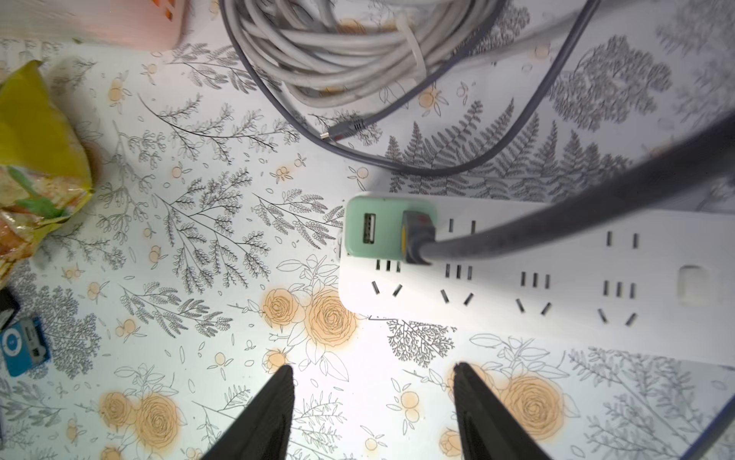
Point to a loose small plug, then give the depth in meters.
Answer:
(341, 131), 0.185 meters

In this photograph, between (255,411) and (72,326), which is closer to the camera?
(255,411)

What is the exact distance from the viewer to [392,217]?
0.149 m

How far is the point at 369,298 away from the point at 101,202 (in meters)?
0.259

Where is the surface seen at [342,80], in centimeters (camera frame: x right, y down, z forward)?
(-1.9, -9.6, 17.4)

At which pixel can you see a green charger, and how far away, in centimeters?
(381, 230), 15.1 centimeters

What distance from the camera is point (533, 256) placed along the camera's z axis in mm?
147

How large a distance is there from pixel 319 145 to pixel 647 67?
0.733 ft

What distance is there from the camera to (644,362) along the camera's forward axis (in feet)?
0.529

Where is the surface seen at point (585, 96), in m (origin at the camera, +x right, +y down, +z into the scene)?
(0.143, -0.085, 0.172)

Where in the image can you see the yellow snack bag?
(39, 160)

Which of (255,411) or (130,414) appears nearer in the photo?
(255,411)

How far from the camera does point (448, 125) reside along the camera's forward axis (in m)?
0.185

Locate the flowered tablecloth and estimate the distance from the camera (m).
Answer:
[222,255], 0.210 m

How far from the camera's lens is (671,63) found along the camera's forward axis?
0.539 ft

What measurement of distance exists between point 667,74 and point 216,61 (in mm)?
327

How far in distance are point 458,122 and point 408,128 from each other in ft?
0.116

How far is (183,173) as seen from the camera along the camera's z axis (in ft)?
0.716

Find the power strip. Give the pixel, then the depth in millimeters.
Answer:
(557, 286), 145 millimeters

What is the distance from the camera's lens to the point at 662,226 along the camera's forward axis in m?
0.138

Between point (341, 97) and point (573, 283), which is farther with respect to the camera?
point (341, 97)

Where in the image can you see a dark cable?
[517, 230]

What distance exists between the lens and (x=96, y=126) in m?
0.234
